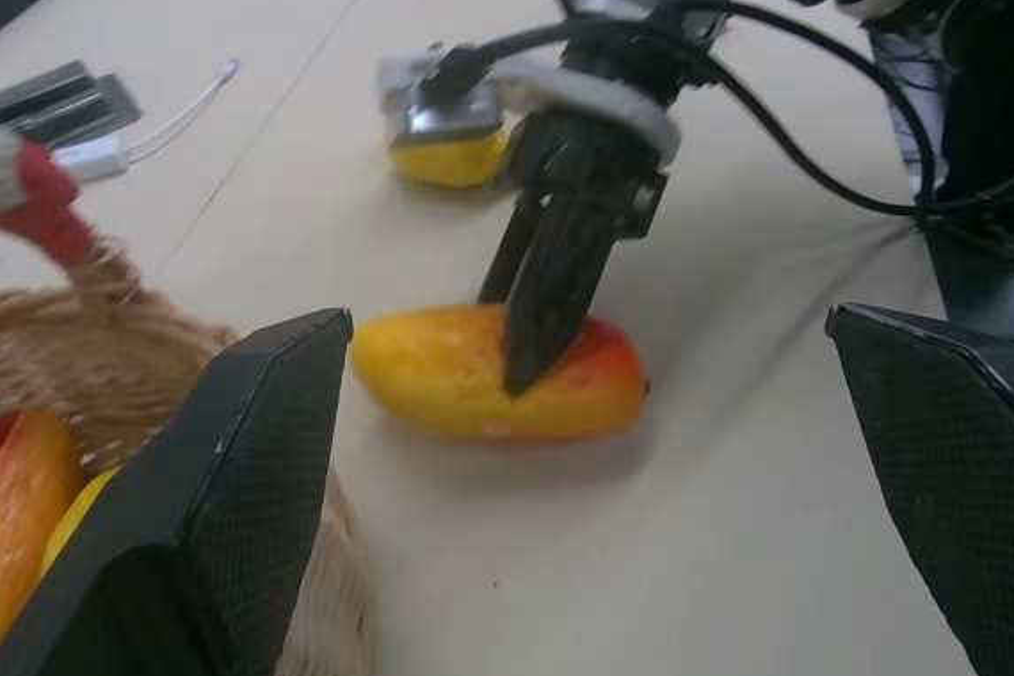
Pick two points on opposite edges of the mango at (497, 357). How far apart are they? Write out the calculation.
True size ≈ 4.9 cm
Endpoints: (493, 438), (501, 308)
Apparent size = sqrt((501 - 493)^2 + (438 - 308)^2) = 130 px
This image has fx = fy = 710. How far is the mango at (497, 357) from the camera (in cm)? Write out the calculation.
Depth = focal length * true size / apparent size = 710 * 4.9 / 130 = 26.8 cm
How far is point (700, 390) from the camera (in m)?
0.30
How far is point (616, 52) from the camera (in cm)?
24.8
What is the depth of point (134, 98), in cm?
53.0
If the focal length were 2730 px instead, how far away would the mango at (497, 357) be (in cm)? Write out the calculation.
Depth = focal length * true size / apparent size = 2730 * 4.9 / 130 = 102.9 cm
